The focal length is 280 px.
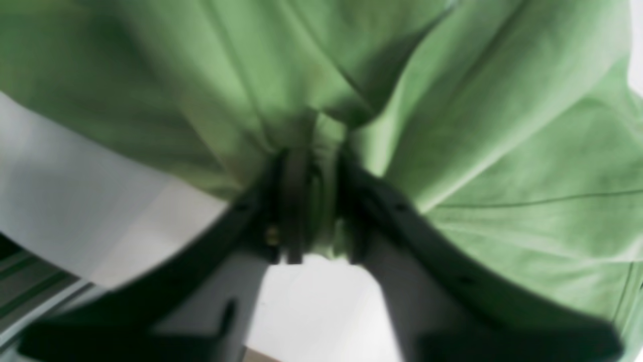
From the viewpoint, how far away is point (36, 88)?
116mm

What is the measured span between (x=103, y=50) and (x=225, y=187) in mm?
76

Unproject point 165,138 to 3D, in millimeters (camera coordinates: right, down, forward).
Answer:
(-71, -19, 124)

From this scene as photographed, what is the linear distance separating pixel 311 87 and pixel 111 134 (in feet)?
0.30

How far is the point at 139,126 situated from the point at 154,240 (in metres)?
0.06

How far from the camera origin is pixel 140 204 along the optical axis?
5.41 inches

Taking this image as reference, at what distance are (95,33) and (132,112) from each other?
0.110 ft

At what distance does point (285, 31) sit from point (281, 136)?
0.137 ft

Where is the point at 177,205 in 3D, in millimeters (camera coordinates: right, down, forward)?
(-72, 12, 137)

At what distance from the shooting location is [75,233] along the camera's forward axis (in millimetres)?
141

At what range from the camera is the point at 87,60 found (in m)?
0.11

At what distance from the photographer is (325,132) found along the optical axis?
0.372ft

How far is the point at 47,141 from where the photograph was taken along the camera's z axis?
0.425 ft

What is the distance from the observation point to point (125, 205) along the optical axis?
138 millimetres

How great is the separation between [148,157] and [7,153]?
72 mm

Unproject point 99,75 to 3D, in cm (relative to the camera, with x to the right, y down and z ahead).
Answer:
(-9.5, -4.5, 11.6)

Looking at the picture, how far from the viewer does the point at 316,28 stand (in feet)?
0.36

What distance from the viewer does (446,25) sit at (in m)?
0.10
